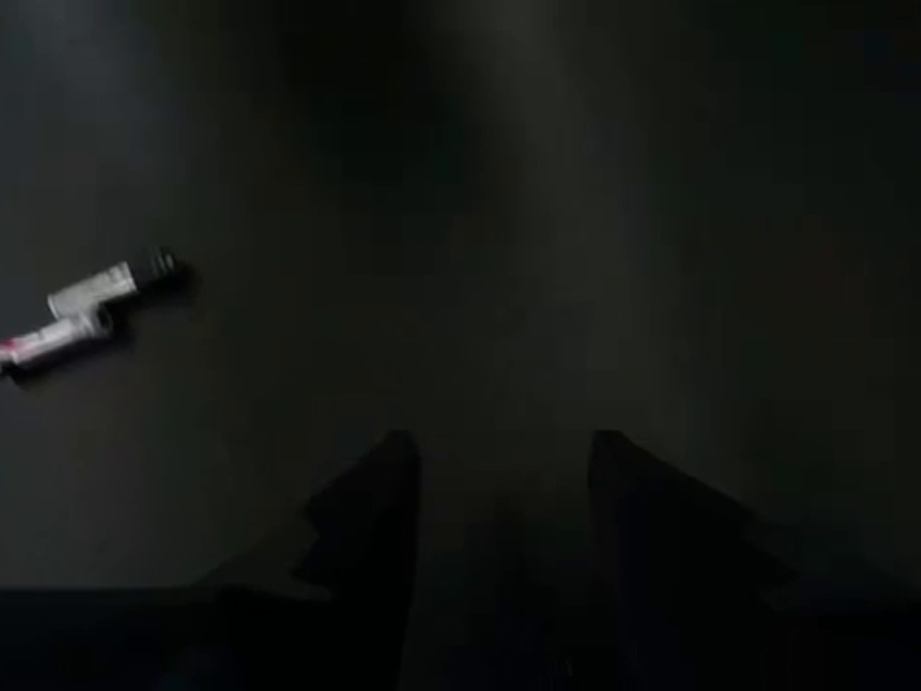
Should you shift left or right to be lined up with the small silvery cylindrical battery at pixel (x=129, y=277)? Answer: left
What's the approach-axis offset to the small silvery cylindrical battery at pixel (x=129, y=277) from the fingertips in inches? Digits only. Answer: 3.7
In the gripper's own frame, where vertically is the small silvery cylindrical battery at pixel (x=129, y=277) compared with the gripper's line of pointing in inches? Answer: 0.4 up
